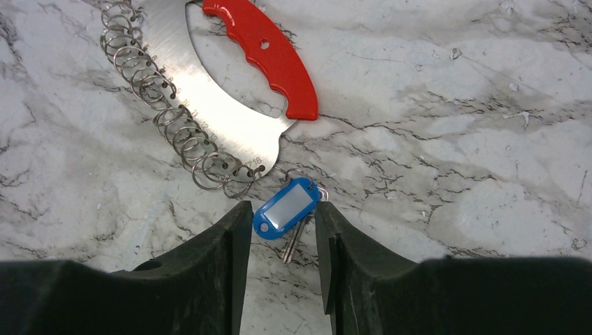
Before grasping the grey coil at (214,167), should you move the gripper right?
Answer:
no
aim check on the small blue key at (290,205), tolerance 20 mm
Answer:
no
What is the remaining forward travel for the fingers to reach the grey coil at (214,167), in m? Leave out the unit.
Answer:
0.048
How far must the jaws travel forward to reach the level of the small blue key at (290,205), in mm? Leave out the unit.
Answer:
22
